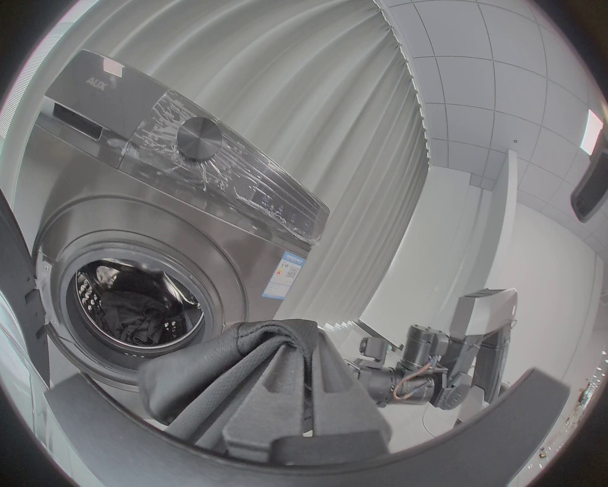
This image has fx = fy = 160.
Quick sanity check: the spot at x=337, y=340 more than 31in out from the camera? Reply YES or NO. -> YES
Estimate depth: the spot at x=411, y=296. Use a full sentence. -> The spot at x=411, y=296 appears at a camera distance of 203.2cm.
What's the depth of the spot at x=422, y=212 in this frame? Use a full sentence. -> The estimated depth of the spot at x=422, y=212 from the camera is 218.3cm.
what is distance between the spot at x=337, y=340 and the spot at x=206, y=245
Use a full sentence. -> The spot at x=337, y=340 and the spot at x=206, y=245 are 172.3cm apart.
